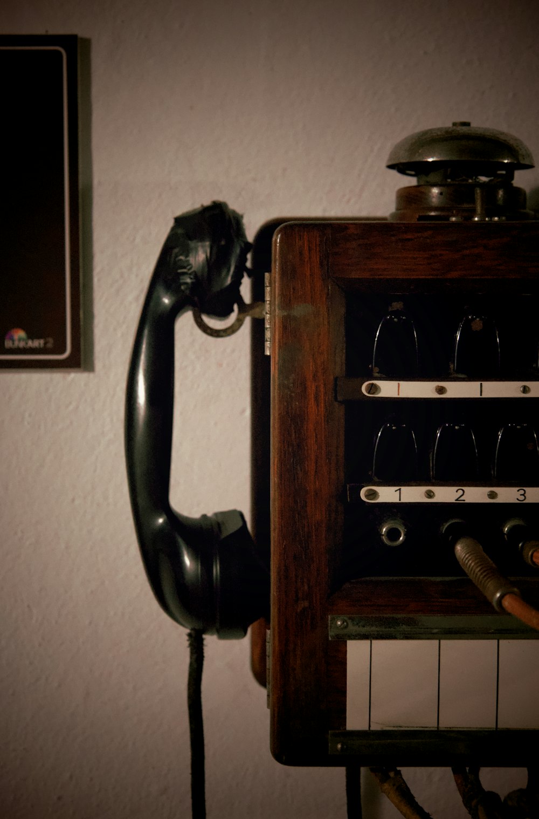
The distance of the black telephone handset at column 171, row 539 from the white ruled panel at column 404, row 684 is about 6 inches.
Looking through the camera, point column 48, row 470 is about 21 inches away.
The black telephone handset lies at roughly 18 inches from the camera.
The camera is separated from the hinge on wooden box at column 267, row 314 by 17 inches.
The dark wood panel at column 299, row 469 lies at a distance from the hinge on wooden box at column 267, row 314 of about 3 inches.
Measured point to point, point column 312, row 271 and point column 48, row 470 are 10 inches apart.
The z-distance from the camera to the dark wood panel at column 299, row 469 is 15 inches.
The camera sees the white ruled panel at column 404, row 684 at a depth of 16 inches.
